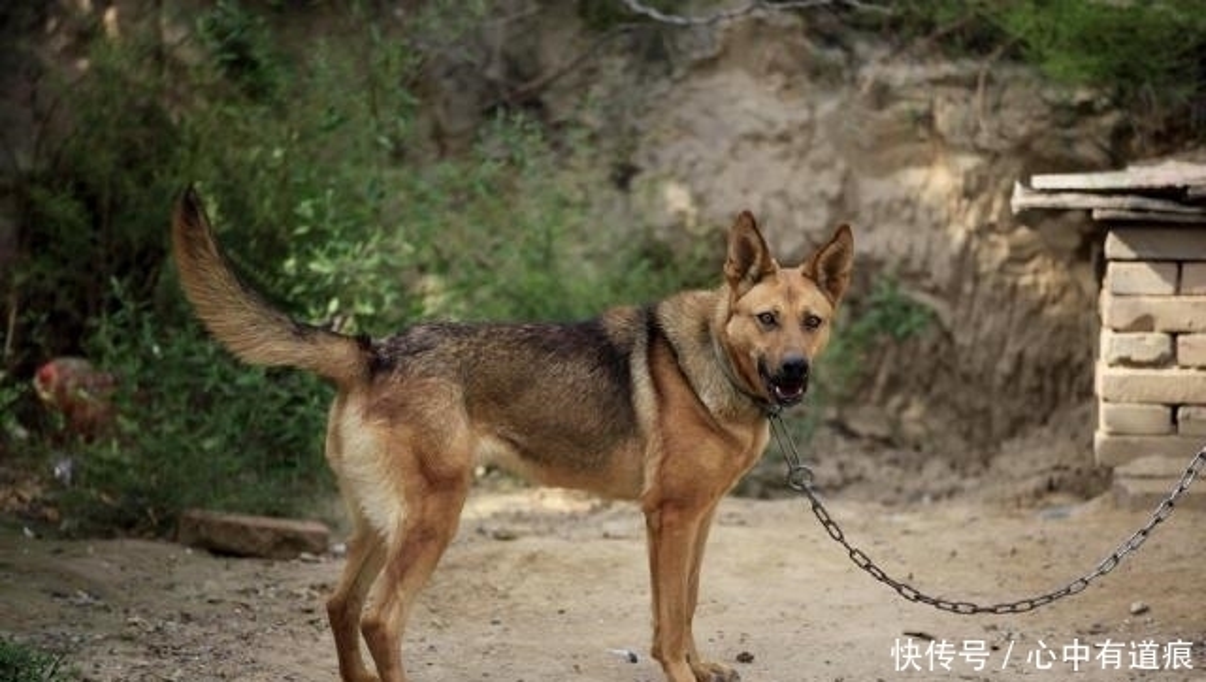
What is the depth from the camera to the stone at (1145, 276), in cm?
883.6
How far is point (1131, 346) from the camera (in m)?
8.86
